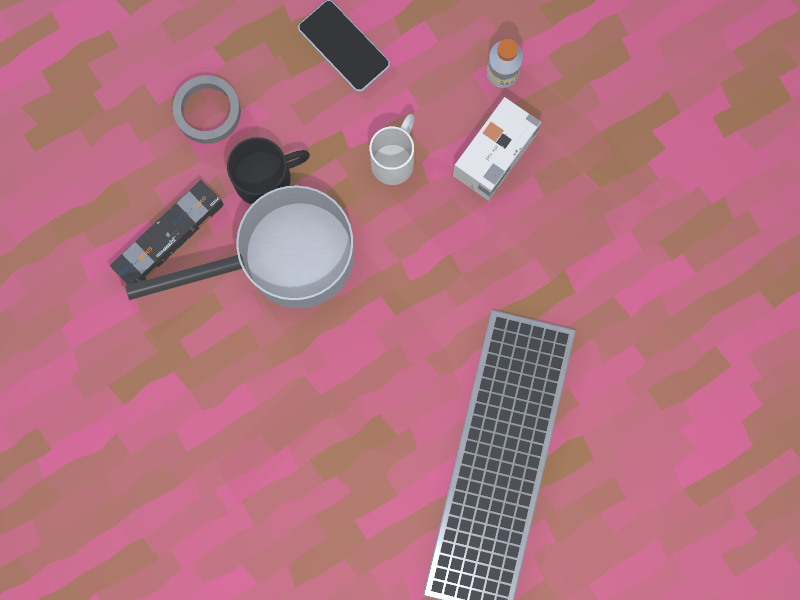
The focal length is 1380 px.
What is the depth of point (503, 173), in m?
2.05
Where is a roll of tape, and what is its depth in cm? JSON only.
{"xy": [197, 86], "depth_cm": 212.2}
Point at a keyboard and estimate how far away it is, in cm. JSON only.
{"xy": [500, 460], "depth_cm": 203.4}
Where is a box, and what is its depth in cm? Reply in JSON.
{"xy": [496, 148], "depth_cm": 205.2}
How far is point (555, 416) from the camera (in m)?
2.04
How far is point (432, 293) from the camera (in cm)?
208.8
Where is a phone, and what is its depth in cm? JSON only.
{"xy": [344, 46], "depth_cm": 214.1}
